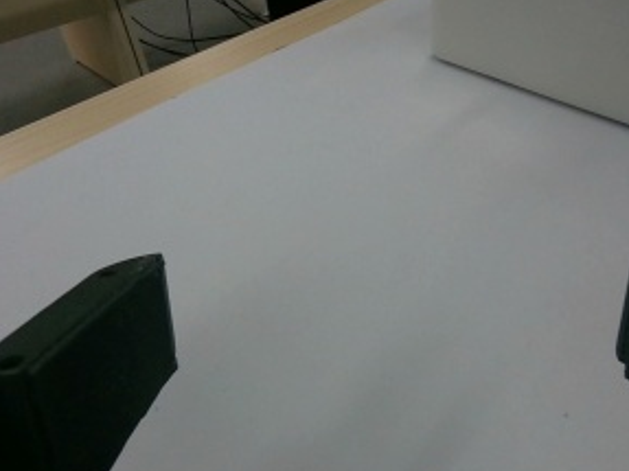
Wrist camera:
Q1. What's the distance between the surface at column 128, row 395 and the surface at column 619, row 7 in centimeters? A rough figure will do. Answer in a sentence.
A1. The real-world distance between the surface at column 128, row 395 and the surface at column 619, row 7 is approximately 36 cm.

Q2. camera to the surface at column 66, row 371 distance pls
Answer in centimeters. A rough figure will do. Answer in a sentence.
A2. The range from the camera to the surface at column 66, row 371 is 7 cm.

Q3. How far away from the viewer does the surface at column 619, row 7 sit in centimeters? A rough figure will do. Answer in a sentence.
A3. The distance from the camera to the surface at column 619, row 7 is 29 cm.

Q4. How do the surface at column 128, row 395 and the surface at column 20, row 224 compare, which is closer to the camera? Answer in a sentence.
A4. For the surface at column 128, row 395 versus the surface at column 20, row 224, closer to the camera is the surface at column 128, row 395.

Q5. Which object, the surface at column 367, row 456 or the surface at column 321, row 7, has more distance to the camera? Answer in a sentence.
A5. Of the surface at column 367, row 456 and the surface at column 321, row 7, the camera is farther from the surface at column 321, row 7.

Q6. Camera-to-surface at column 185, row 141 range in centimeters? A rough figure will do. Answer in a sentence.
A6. Looking through the camera, the surface at column 185, row 141 is about 36 cm away.

